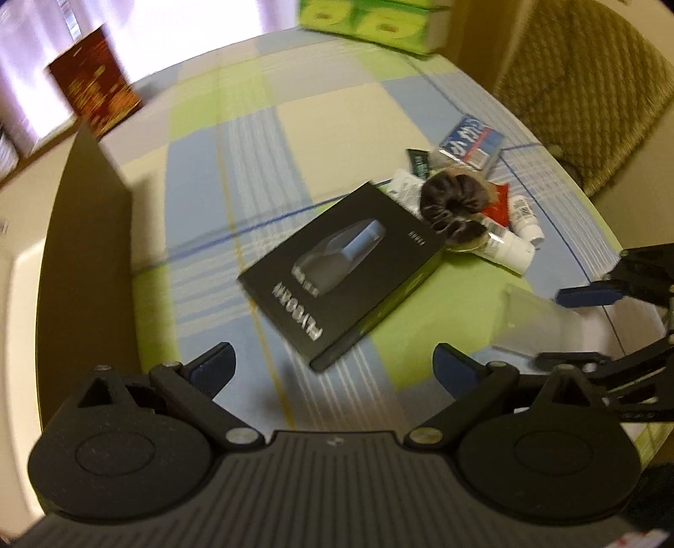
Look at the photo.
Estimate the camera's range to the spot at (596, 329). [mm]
232 millimeters from the camera.
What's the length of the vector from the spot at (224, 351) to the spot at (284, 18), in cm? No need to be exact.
roughly 145 centimeters
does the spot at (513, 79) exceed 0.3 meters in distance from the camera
Yes.
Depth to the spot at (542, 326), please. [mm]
I'd estimate 226 millimeters.
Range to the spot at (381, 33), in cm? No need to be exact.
About 41 centimeters.
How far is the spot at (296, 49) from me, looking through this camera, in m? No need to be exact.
Around 0.44 meters.
